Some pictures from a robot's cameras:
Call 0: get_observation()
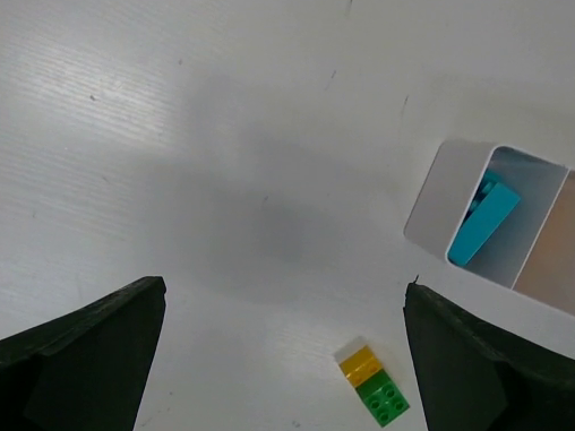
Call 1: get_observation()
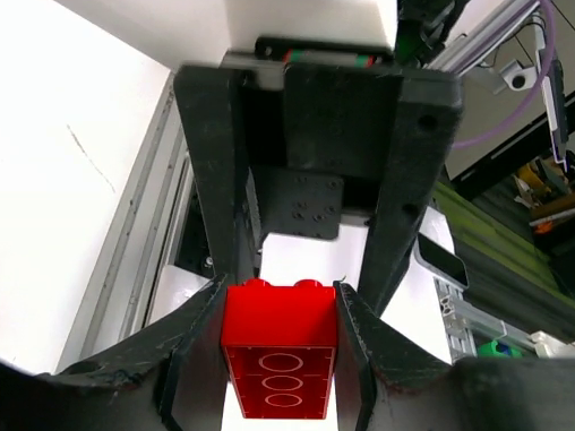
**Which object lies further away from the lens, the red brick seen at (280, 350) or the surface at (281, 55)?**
The surface at (281, 55).

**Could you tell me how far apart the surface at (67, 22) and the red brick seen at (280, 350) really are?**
66.5 cm.

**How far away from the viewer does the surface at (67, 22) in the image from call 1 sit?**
63.1 cm.

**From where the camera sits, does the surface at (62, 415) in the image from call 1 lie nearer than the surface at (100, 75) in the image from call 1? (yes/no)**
Yes.

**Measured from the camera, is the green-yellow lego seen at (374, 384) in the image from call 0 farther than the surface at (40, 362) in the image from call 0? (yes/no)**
Yes.

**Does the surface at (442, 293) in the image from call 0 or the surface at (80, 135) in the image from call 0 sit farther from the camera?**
The surface at (442, 293) in the image from call 0.

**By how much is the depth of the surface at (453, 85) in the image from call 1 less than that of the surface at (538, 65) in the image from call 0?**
23.2 cm.

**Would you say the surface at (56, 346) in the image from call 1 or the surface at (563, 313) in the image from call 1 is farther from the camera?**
The surface at (563, 313) in the image from call 1.

